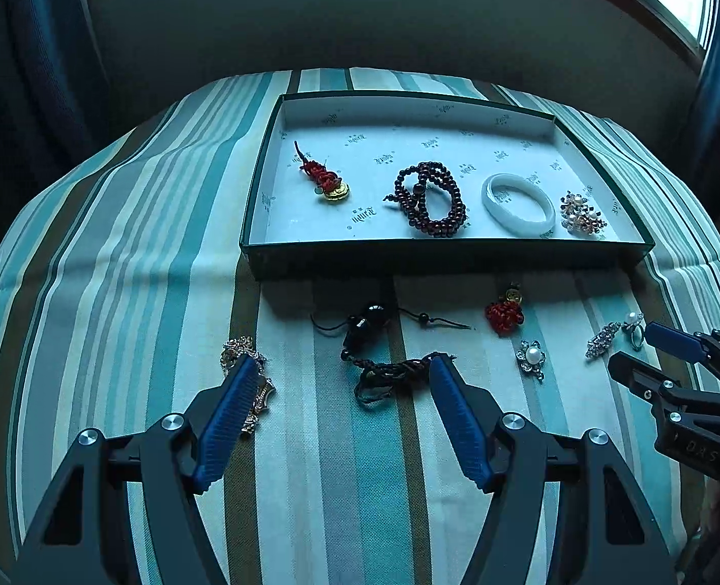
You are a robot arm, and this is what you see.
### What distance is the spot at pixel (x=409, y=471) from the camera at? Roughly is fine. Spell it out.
thirteen centimetres

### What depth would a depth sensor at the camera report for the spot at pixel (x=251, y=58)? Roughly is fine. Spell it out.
fifty-five centimetres

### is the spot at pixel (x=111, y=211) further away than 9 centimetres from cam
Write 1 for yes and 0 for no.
1

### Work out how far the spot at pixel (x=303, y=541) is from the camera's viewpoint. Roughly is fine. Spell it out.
eleven centimetres

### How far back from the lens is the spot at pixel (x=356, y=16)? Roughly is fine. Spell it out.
forty-nine centimetres

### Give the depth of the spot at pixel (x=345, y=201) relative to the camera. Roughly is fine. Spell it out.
twenty-three centimetres

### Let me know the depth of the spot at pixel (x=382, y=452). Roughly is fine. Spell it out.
fourteen centimetres

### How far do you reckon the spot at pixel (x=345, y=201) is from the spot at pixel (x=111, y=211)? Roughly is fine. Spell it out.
twenty-three centimetres

